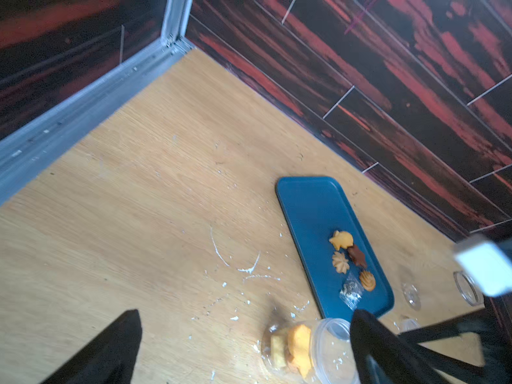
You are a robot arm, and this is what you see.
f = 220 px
Q1. Need to align with the jar: what's my horizontal and vertical correction?
(A) left 75 millimeters, then up 148 millimeters
(B) right 75 millimeters, then down 148 millimeters
(C) left 75 millimeters, then down 148 millimeters
(D) right 75 millimeters, then up 148 millimeters
A1. (B)

Q2. Distance from the end of the fingers to the blue tray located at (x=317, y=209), please.
(A) 1301 millimeters
(B) 763 millimeters
(C) 447 millimeters
(D) 2218 millimeters
A2. (C)

Q3. What's the fingertip-to-target distance if the target is the crinkled packet?
(A) 660 millimeters
(B) 412 millimeters
A3. (B)

Q4. How much further along its pointing direction must the tool tip go to reach the level of the jar?
(A) 17 millimeters
(B) 33 millimeters
(C) 9 millimeters
(D) 63 millimeters
A4. (D)

